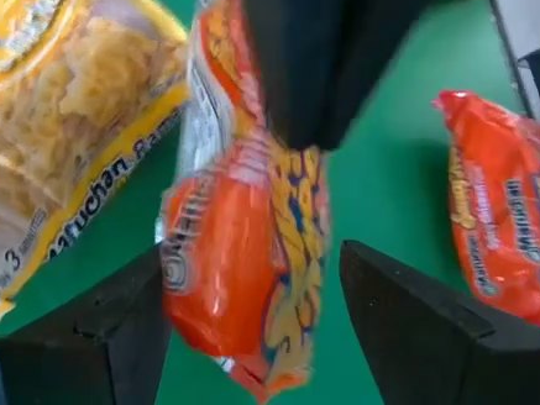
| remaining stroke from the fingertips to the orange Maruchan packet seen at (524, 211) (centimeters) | 10.2 |
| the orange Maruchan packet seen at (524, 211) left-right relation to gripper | right |
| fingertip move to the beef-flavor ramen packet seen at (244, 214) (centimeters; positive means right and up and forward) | (-0.6, +2.2, -2.1) |
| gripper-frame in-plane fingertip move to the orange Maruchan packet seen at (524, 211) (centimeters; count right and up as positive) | (+15.3, -3.1) |
